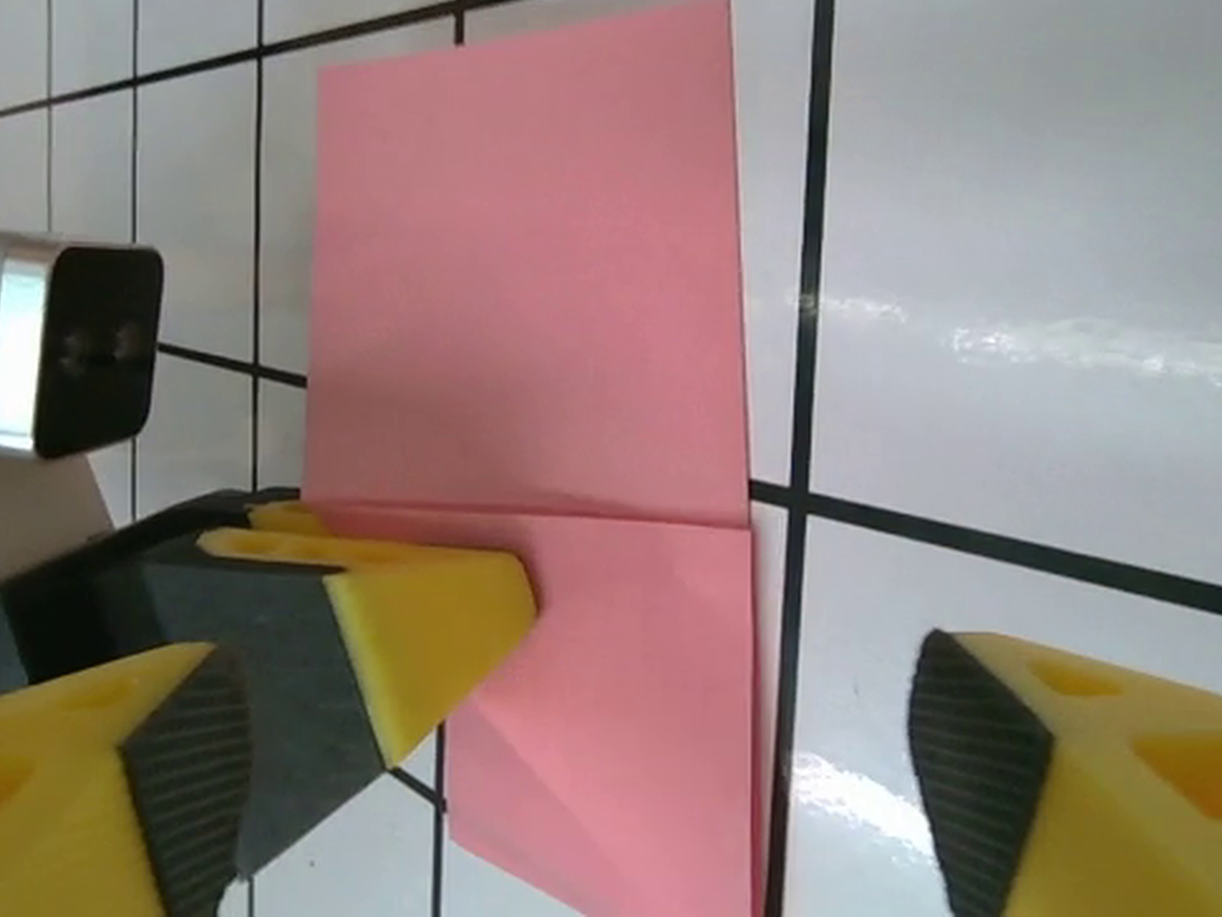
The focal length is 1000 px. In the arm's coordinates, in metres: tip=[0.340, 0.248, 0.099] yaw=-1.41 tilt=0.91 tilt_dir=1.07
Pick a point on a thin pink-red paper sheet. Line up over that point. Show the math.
Thin pink-red paper sheet: pixel (527, 331)
Spot straight below the gripper: (981, 554)
Gap right in the picture ≈ -0.101 m
Gap up in the picture ≈ 0.039 m
Picture right, in the arm's axes = (cos(yaw), sin(yaw)) = (cos(-1.41), sin(-1.41)) = (0.160, -0.987)
Picture up, in the arm's axes = (-sin(yaw), cos(yaw)) = (0.987, 0.160)
Move = gap right × picture right + gap up × picture up = -0.101 × (0.160, -0.987) + 0.039 × (0.987, 0.160) = (0.022, 0.106) m
Goal = tip + move = (0.340, 0.248) + (0.022, 0.106) = (0.362, 0.354) m
Distance to move = √(0.022² + 0.106²) = 0.108 m
Lined up before moving (within 0.02 m)? 0.108 ≥ 0.02, so no
